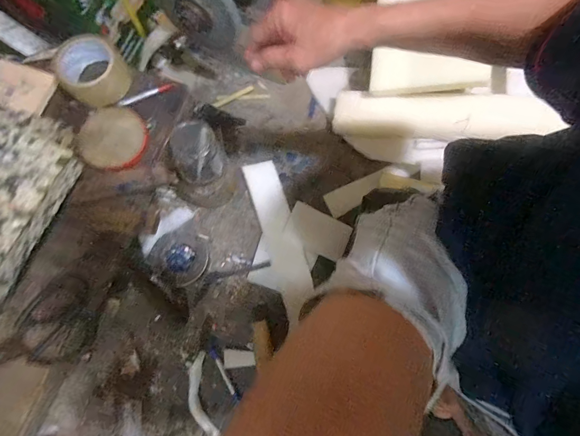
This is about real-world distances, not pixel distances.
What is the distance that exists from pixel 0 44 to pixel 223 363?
0.67 metres

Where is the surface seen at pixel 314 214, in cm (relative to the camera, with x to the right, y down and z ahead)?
(5.1, -0.8, 69.5)

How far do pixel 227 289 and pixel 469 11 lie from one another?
0.56 meters

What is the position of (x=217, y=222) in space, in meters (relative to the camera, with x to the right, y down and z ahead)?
(-0.152, 0.009, 0.696)

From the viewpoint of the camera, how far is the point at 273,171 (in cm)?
71.5

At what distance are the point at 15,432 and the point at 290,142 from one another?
2.187 ft

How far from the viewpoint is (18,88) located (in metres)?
0.55

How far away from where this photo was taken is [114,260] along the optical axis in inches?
21.50

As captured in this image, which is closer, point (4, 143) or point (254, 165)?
point (4, 143)

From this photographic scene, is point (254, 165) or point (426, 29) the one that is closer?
point (426, 29)

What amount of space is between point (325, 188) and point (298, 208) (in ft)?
0.25

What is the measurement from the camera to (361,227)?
0.41 m

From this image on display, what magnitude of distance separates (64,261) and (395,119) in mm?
650

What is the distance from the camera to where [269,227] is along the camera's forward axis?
68.8cm

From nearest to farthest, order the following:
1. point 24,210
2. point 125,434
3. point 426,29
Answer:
point 426,29 → point 24,210 → point 125,434

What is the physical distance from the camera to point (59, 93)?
559 millimetres

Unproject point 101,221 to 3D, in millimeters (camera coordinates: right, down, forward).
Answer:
(-283, 5, 501)

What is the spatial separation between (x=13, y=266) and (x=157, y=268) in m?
0.26

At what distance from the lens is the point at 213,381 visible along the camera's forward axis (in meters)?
0.61

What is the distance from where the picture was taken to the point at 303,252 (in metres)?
0.66

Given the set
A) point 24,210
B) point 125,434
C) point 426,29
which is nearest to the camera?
point 426,29

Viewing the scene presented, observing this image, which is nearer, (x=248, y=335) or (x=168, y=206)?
(x=248, y=335)

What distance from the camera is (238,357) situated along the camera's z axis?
2.028 ft
